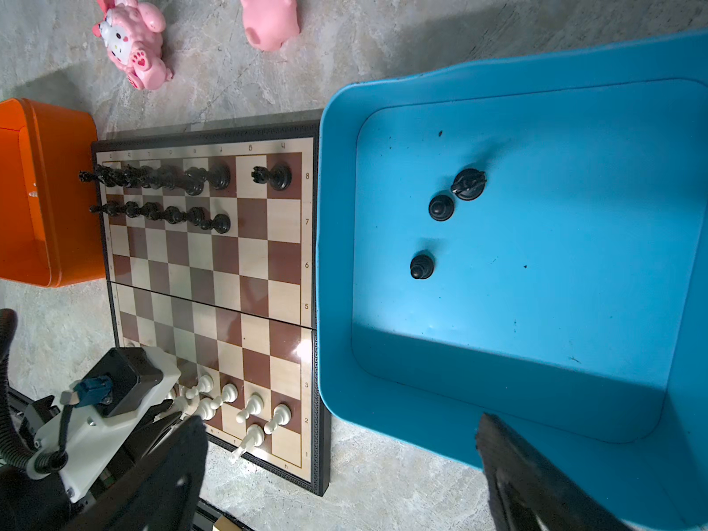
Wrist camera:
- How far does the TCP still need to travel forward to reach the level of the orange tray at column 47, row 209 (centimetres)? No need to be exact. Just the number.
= 24
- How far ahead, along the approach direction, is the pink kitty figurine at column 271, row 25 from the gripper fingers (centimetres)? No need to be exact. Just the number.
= 19
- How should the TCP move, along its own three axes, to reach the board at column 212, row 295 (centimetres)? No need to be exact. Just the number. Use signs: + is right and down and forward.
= -12, +6, +17
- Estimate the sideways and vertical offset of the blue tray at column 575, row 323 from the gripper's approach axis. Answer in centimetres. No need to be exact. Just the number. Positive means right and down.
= +14, +2
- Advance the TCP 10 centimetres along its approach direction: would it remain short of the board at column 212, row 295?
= yep
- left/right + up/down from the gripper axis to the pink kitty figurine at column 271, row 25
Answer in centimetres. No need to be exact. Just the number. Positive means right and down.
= -4, -13
